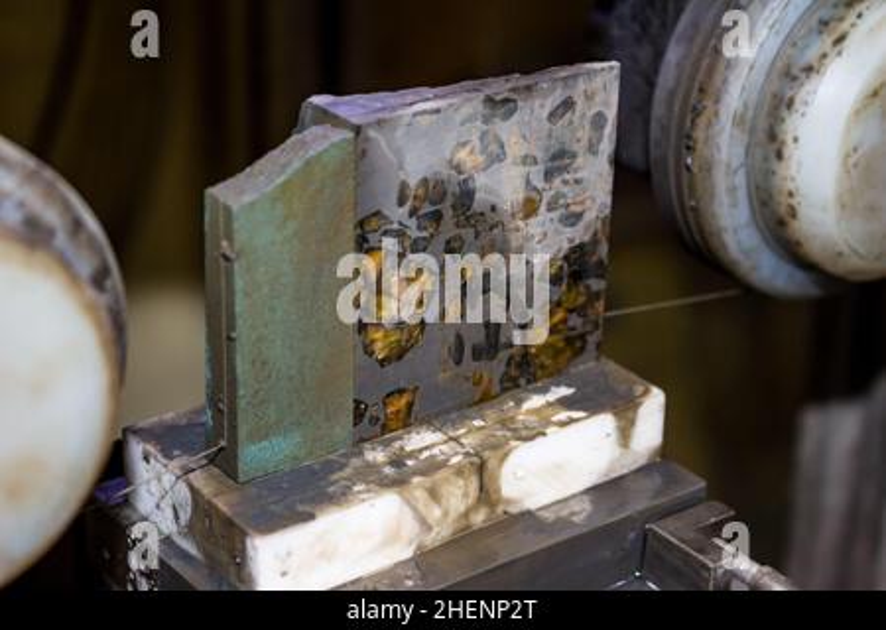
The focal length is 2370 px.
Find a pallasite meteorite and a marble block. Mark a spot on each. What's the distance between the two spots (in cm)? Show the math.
Pallasite meteorite: pixel (483, 211), depth ≈ 79.9 cm
Marble block: pixel (396, 479), depth ≈ 78.5 cm
Offset across the image ≈ 9.4 cm
Depth offset = 79.9 − 78.5 = 1.4 cm
Total distance = √(offset across the image² + depth offset²) = √(9.4² + 1.4²) = 9.5 cm
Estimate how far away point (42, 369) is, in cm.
72.5
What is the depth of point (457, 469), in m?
0.793
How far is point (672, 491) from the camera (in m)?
0.838
